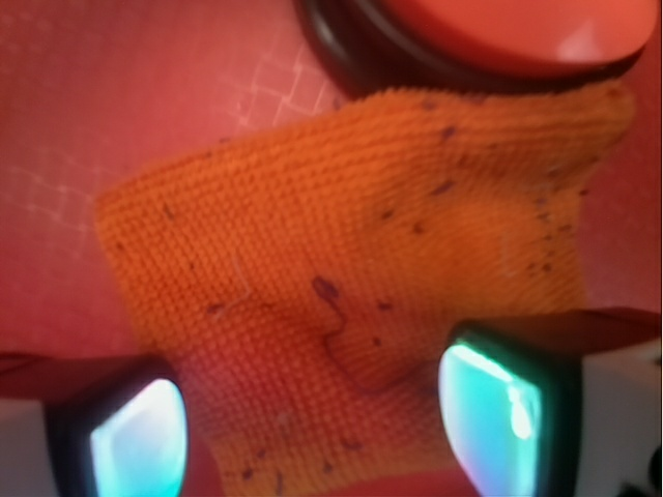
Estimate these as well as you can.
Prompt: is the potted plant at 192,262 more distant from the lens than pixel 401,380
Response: Not in the image

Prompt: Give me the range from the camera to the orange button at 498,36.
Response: 5.1 cm

